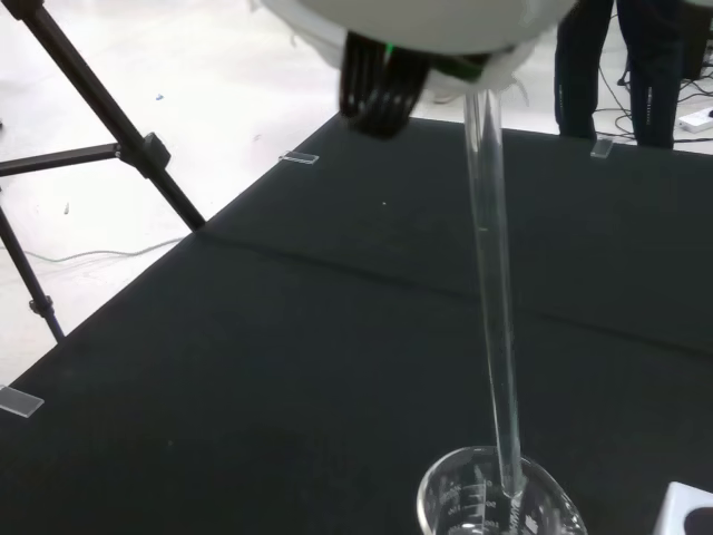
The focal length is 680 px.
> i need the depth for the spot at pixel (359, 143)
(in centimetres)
84.0cm
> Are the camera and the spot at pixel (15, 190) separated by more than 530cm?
no
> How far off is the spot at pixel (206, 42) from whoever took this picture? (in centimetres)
346.2cm
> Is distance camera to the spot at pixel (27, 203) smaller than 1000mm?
no
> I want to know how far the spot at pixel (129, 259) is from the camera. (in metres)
1.980m
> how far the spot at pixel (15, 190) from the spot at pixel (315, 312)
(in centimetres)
215.6cm
